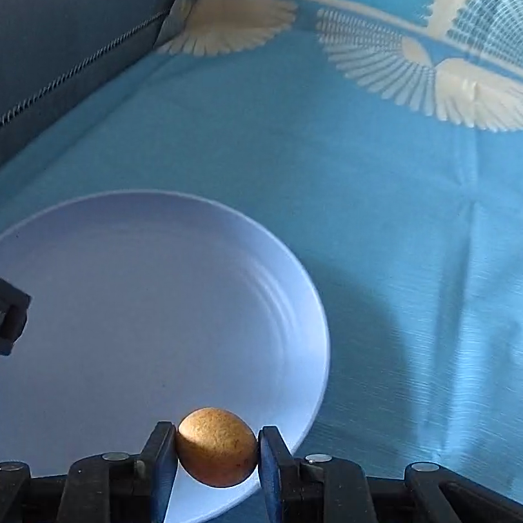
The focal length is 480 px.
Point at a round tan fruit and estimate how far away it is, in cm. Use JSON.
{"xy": [217, 456], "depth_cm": 13.1}
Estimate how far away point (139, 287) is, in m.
0.264
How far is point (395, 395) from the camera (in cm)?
23.8
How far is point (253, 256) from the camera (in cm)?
26.5
